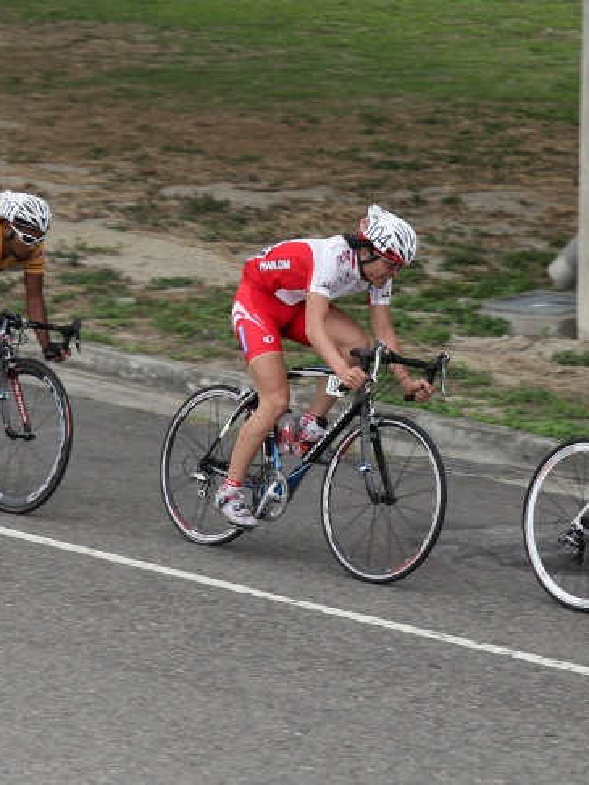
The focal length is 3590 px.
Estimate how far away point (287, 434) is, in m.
17.781
